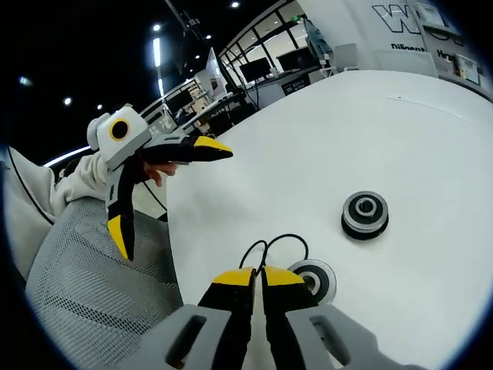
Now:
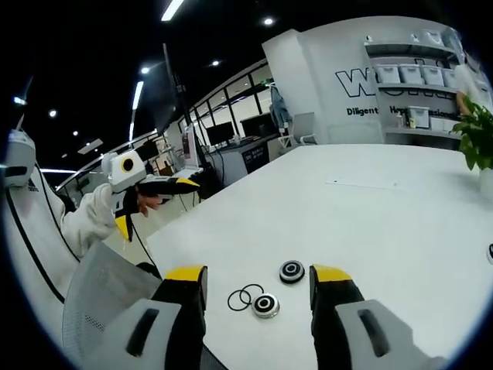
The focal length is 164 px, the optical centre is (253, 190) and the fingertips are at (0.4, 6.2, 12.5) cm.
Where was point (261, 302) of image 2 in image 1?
[303, 279]
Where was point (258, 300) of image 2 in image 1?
[298, 274]
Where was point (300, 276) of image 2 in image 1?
[384, 225]
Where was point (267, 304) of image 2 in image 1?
[314, 287]
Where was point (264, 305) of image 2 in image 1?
[309, 287]
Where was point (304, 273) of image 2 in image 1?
[389, 219]
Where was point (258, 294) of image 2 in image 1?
[299, 259]
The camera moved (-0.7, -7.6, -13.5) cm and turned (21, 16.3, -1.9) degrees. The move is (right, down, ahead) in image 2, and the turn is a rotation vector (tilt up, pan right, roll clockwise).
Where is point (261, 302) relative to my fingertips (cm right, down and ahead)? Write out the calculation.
In image 1: (303, 279)
Lens distortion: too large to triangulate
Depth by eye ≈ 20.7 cm
Right of the camera ≈ 1.1 cm
Down from the camera ≈ 17.0 cm
Offset = (right, down, depth) − fingertips = (1.1, 17.0, 20.7) − (0.4, 6.2, 12.5) = (0.7, 10.8, 8.2) cm
Would the fingertips close on that exact spot? no
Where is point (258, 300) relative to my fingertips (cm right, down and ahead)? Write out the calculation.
In image 1: (298, 274)
Lens distortion: too large to triangulate
Depth by eye ≈ 21.1 cm
Right of the camera ≈ 0.6 cm
Down from the camera ≈ 17.0 cm
Offset = (right, down, depth) − fingertips = (0.6, 17.0, 21.1) − (0.4, 6.2, 12.5) = (0.2, 10.8, 8.6) cm
Would the fingertips close on that exact spot? no
